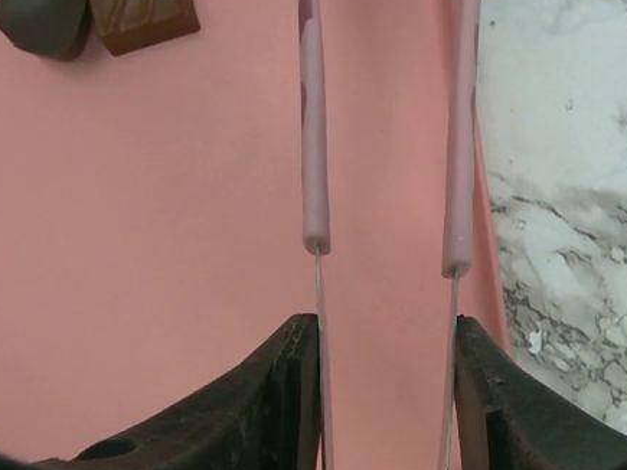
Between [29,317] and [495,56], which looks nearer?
[495,56]

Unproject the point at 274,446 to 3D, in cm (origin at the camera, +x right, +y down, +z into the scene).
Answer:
(-0.6, 3.1, 9.4)

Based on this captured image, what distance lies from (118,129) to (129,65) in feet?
0.081

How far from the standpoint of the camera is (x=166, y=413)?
93mm

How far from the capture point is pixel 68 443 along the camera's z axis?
10.16 inches

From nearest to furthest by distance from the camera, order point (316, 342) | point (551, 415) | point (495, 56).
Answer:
point (551, 415)
point (316, 342)
point (495, 56)

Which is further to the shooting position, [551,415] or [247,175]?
[247,175]

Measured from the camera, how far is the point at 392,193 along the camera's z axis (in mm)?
239

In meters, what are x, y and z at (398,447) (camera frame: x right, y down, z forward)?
(0.033, 0.083, 0.239)

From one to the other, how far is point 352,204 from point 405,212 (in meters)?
0.021

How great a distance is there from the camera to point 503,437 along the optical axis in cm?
7.4

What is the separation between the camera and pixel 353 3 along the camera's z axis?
0.242 m

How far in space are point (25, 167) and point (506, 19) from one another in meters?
0.195

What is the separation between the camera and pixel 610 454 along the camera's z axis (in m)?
0.063

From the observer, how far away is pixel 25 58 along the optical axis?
26.0 centimetres

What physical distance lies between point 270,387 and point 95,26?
18.9cm

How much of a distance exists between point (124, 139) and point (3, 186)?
0.051 meters

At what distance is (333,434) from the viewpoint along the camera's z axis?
24.3 cm

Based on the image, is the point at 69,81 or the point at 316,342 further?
the point at 69,81

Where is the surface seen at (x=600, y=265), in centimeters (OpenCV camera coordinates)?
(11.2, 1.2, 23.1)

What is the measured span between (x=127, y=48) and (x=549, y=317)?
0.631 ft

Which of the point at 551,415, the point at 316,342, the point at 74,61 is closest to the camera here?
the point at 551,415

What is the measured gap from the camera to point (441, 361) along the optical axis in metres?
0.237
